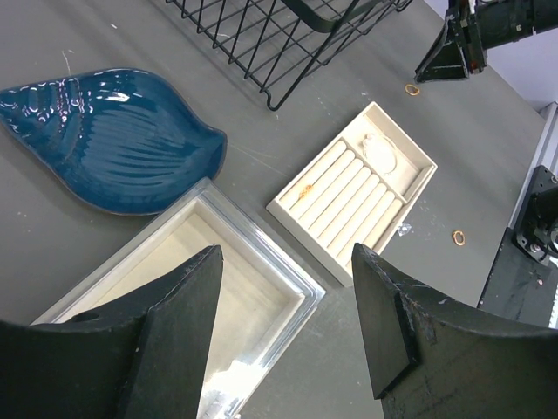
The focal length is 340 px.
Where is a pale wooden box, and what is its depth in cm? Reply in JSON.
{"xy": [332, 192], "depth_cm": 41.9}
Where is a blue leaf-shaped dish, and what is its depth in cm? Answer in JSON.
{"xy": [115, 133], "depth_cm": 34.7}
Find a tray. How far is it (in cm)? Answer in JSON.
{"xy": [268, 298], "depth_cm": 31.5}
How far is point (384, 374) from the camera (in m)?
0.100
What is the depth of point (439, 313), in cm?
7.6
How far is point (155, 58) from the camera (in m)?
0.407
